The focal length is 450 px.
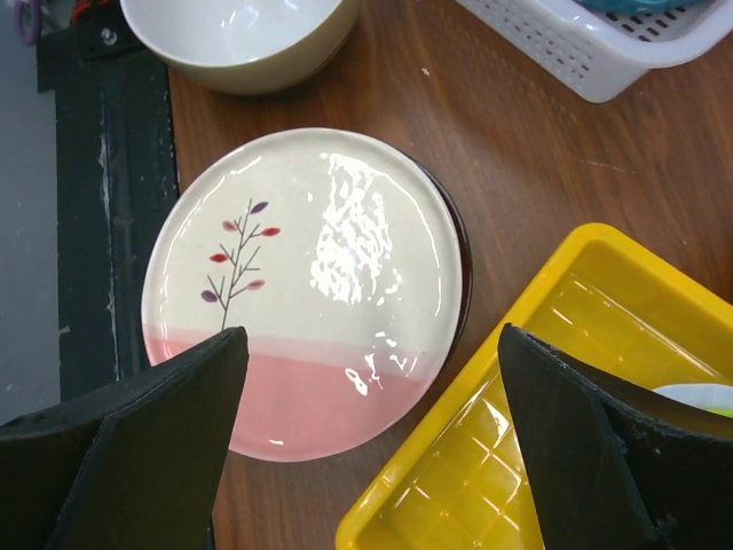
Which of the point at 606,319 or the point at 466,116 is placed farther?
the point at 466,116

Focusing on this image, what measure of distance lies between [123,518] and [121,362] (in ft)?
1.037

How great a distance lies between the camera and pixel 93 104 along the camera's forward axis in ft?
1.345

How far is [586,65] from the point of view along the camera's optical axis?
0.298 meters

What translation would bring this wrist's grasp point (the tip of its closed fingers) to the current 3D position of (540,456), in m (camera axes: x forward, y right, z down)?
(-0.037, 0.042, 0.026)

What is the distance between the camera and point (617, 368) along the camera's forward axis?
0.985 feet

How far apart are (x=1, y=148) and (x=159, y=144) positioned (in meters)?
0.162

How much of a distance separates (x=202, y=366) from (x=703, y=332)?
28.2cm

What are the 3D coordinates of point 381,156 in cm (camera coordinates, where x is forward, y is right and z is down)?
(28.6, 0.4, -8.0)

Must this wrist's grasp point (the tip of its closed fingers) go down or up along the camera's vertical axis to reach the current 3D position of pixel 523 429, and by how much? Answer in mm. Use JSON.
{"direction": "down", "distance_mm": 23}

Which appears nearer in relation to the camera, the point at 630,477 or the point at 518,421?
the point at 630,477

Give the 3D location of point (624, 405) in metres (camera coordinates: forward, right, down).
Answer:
(0.080, 0.045, 0.022)

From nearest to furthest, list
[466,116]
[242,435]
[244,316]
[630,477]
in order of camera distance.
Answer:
[630,477]
[242,435]
[244,316]
[466,116]

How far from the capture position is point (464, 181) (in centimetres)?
34.7

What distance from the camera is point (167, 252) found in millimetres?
301

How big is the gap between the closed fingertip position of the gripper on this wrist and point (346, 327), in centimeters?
12.0

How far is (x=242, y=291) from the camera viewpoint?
0.289 metres

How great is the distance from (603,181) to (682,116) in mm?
79

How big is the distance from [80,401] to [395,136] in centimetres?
32.0

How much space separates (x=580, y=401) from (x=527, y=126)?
1.009ft

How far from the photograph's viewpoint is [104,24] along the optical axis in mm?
425

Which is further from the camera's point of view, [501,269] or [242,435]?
[501,269]

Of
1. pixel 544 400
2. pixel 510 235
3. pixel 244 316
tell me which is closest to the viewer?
pixel 544 400

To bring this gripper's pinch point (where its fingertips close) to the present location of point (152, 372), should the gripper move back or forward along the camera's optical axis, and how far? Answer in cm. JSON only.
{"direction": "back", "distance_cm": 4.8}

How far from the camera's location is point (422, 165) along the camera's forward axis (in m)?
0.356

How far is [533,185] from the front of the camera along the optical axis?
33.9 cm

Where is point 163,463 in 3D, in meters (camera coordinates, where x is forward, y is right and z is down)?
(0.090, -0.043, 0.037)
